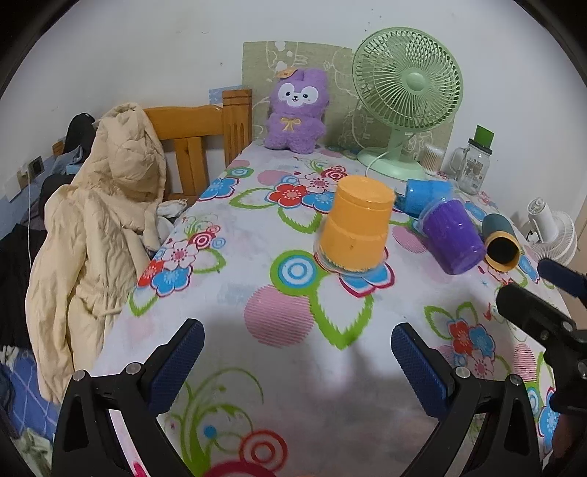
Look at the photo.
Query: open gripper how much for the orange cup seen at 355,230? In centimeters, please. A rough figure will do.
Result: roughly 6 centimeters
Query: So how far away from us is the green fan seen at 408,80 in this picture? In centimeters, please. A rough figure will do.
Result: roughly 26 centimeters
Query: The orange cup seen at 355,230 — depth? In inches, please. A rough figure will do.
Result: roughly 7 inches
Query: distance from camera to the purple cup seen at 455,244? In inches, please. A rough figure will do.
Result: roughly 8 inches
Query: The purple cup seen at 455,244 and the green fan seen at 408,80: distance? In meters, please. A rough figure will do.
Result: roughly 0.29 meters
